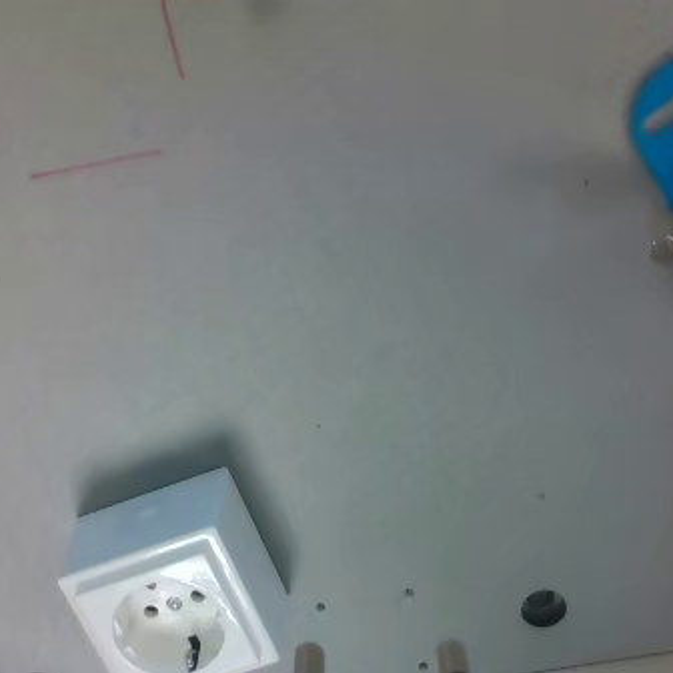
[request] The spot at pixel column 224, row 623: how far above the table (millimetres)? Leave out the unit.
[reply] 46
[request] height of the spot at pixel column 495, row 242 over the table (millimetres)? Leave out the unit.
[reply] 0
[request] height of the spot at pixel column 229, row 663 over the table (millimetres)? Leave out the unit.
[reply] 47
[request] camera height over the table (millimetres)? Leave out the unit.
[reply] 382
